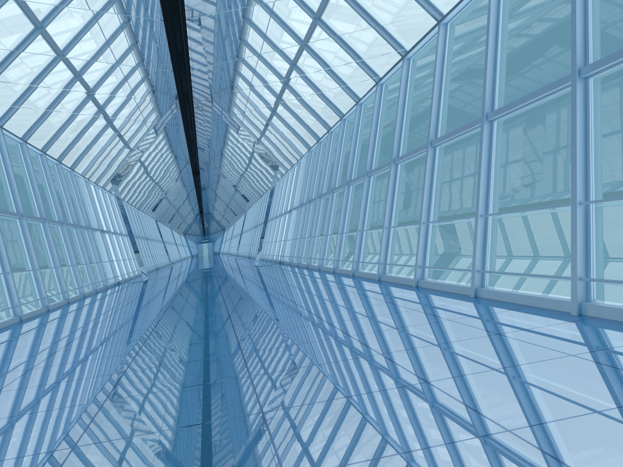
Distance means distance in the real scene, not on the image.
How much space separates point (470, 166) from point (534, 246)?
7.29m

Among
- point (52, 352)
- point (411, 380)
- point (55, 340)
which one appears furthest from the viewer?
point (55, 340)

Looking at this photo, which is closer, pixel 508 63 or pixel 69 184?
pixel 69 184

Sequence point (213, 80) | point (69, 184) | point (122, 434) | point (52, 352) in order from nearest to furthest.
point (122, 434), point (52, 352), point (213, 80), point (69, 184)

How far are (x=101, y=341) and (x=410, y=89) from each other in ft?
100

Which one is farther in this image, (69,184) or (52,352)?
(69,184)

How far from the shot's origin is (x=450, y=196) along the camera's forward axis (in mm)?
32410

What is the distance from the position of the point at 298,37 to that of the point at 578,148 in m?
4.38

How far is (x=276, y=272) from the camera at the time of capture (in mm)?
18633

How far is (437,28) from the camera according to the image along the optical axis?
968 cm

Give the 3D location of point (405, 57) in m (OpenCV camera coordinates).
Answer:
(2.07, -3.72, 11.35)

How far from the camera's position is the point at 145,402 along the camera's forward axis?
4146mm

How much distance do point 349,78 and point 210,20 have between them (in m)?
6.04

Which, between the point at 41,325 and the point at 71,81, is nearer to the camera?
the point at 71,81

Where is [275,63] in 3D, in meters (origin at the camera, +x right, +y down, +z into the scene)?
(-0.62, -2.83, 8.96)

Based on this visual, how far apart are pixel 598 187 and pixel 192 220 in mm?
34781

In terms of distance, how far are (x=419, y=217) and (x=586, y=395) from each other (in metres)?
26.9

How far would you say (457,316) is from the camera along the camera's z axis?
5.97 meters

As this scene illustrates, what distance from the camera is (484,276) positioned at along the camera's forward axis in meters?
7.22

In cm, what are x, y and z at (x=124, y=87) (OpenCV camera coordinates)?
(-322, -242, 904)

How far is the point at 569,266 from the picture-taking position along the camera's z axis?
39702 mm

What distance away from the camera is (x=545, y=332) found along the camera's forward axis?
4.72 meters

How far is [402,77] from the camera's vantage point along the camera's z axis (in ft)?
37.3
